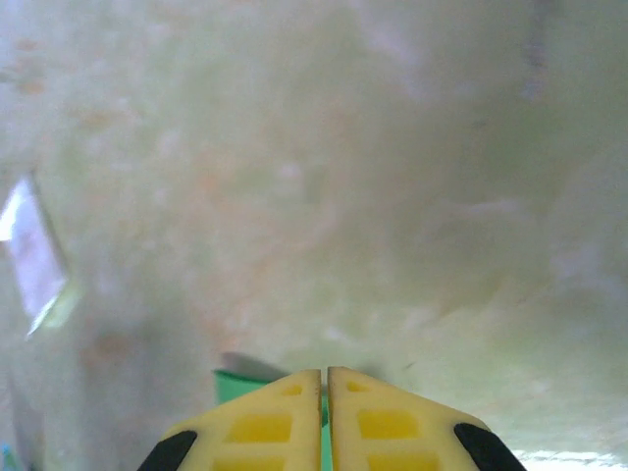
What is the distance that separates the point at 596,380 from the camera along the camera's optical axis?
3.77 inches

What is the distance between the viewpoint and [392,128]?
4.69 inches

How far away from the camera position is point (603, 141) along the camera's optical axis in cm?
8.9

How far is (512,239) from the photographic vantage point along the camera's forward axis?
103mm

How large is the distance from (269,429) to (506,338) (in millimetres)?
72

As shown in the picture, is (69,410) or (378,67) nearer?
(378,67)

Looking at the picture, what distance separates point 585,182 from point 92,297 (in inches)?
11.26

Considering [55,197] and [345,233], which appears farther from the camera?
[55,197]

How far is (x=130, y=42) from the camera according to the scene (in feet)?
0.65

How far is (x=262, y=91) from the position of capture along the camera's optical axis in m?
0.15

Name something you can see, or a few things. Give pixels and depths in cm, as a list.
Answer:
- small pale square packet [34,260]: 31.0 cm

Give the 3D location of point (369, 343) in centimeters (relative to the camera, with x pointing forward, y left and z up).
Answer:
(13.4, -1.9, -3.8)

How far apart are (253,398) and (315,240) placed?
2.95 inches

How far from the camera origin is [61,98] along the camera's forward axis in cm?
25.3

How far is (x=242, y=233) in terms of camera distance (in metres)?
0.17

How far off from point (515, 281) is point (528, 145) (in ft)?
0.12

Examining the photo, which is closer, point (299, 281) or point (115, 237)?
point (299, 281)

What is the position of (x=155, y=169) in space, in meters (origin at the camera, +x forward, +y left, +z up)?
(0.198, 0.084, 0.035)
